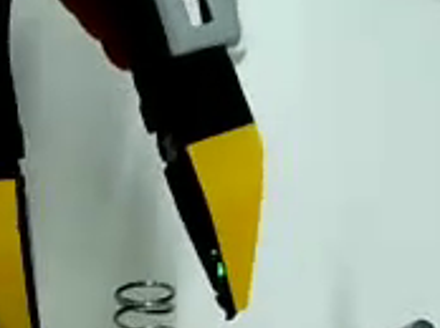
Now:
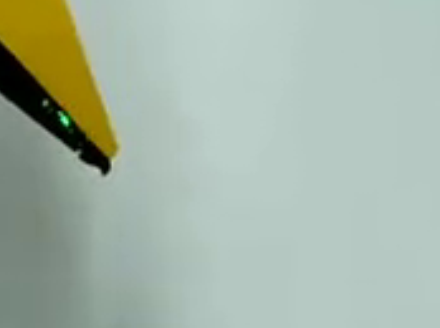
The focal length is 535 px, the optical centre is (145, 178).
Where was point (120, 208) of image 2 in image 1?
[331, 218]
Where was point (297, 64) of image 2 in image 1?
[436, 132]
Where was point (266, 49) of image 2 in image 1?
[417, 120]
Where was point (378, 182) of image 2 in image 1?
out of view
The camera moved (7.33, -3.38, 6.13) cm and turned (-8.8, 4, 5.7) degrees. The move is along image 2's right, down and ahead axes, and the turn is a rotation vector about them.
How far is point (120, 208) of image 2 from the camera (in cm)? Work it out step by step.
Same point in image 1: (331, 218)
Lens distortion: too large to triangulate
Depth by eye ≈ 16.8 cm
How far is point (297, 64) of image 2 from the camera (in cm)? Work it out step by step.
Same point in image 1: (436, 132)
Lens distortion: too large to triangulate
Depth by eye ≈ 19.1 cm
